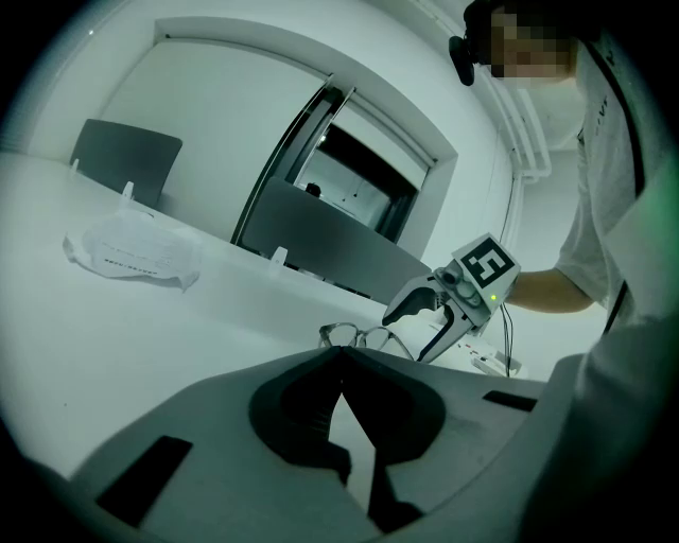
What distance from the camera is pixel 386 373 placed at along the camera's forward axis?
0.067 meters

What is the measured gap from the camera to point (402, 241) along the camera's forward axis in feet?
3.320

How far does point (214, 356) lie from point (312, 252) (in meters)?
0.462

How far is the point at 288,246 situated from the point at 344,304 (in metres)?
0.267

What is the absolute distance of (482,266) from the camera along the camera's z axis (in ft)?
0.532

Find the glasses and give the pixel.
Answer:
(360, 337)

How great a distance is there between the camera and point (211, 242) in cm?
39.4

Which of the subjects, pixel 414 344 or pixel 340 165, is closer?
pixel 414 344

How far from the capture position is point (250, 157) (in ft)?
1.898

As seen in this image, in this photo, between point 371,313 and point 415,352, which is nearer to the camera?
point 415,352

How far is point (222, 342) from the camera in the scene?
129 mm

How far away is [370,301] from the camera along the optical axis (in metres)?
0.658

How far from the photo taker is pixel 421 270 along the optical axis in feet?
2.464

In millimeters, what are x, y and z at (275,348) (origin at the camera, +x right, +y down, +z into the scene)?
(-74, 89, 162)

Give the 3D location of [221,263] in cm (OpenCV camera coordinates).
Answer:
(-25.8, -1.4, 29.9)

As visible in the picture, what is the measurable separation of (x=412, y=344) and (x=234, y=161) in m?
0.964

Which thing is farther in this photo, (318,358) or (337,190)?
(337,190)

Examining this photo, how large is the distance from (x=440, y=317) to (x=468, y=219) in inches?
30.37
